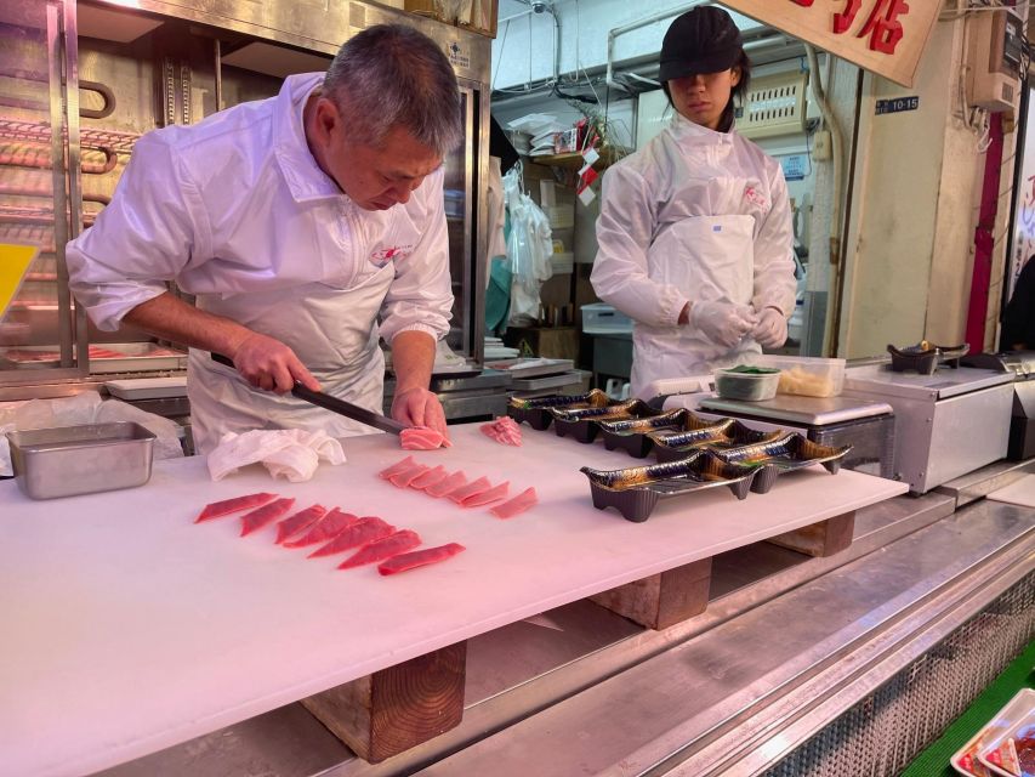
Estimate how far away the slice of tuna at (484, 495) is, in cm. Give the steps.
Opposite edges: (459, 505), (509, 484)
Physical size ≈ 8.8 cm
Size in pixels = sqrt((509 - 459)^2 + (505 - 484)^2) = 54 px
Focal length ≈ 780 px
Depth = focal length * physical size / size in pixels = 780 * 8.8 / 54 = 127.1 cm
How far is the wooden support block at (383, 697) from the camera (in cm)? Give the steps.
Opposite edges: (302, 704), (466, 644)
Physical size ≈ 19.2 cm
Size in pixels = sqrt((466 - 302)^2 + (704 - 644)^2) = 175 px
Depth = focal length * physical size / size in pixels = 780 * 19.2 / 175 = 85.6 cm
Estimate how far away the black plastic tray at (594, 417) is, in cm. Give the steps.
Opposite edges: (553, 429), (654, 413)
Physical size ≈ 23.4 cm
Size in pixels = sqrt((654 - 553)^2 + (429 - 413)^2) = 102 px
Depth = focal length * physical size / size in pixels = 780 * 23.4 / 102 = 178.9 cm
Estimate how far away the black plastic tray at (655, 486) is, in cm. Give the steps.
Opposite edges: (590, 495), (759, 470)
Physical size ≈ 28.0 cm
Size in pixels = sqrt((759 - 590)^2 + (495 - 470)^2) = 171 px
Depth = focal length * physical size / size in pixels = 780 * 28.0 / 171 = 127.7 cm
